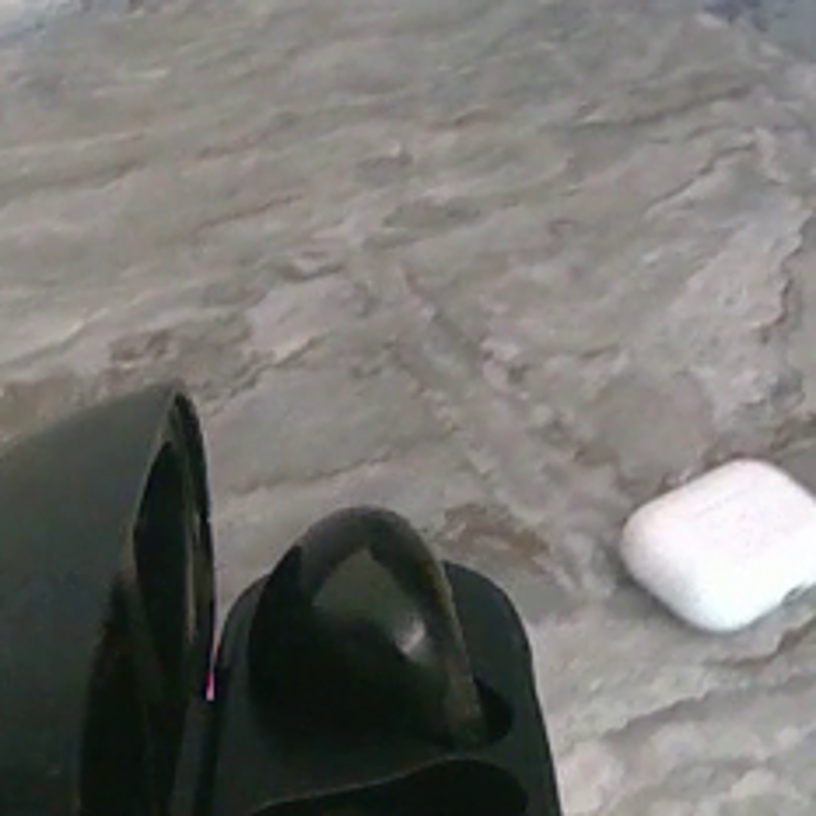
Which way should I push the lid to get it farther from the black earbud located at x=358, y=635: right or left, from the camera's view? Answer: left
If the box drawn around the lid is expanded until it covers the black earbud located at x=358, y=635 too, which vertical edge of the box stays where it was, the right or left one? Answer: left
